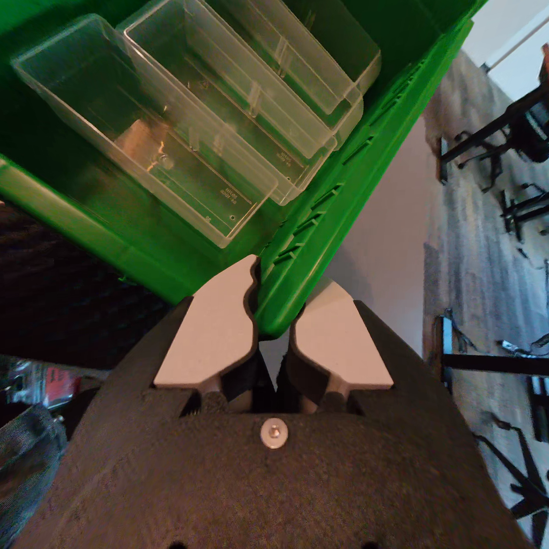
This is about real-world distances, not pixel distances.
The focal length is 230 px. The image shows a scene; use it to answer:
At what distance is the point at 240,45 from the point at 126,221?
149 millimetres

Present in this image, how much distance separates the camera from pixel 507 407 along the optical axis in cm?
158.2

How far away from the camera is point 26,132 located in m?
0.149

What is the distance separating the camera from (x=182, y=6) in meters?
0.159

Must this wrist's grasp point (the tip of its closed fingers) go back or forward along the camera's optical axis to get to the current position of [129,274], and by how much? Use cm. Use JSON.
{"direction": "back", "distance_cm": 2.7}

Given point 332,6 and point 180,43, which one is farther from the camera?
point 332,6

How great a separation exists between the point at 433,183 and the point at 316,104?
7.514ft

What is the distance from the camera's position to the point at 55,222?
0.355 feet

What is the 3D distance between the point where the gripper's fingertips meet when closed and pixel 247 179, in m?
0.080

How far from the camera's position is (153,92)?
6.46 inches

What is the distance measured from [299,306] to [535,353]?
2950 millimetres

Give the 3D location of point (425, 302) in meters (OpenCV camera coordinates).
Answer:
(0.998, 0.183, 1.523)

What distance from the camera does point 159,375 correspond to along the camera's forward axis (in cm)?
6.5

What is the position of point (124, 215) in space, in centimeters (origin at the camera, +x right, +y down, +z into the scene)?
(-10.8, -4.2, 16.6)

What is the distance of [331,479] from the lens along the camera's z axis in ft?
0.143

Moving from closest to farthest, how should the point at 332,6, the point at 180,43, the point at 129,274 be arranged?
1. the point at 129,274
2. the point at 180,43
3. the point at 332,6

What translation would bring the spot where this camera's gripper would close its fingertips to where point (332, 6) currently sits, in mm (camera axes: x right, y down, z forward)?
(50, -221, 52)

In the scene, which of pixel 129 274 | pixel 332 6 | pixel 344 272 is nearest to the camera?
pixel 129 274

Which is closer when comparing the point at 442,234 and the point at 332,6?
the point at 332,6

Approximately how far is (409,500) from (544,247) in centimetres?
400.5

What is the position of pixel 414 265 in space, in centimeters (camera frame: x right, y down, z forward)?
(26.5, -1.6, 43.6)

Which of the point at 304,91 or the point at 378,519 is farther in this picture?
the point at 304,91

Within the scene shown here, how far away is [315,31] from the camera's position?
0.689 feet

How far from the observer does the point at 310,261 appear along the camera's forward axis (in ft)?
0.331

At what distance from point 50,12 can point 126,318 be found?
205 mm

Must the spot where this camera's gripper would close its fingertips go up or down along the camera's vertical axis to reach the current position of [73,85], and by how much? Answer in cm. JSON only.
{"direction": "up", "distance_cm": 11.8}

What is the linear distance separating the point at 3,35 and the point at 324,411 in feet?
0.768
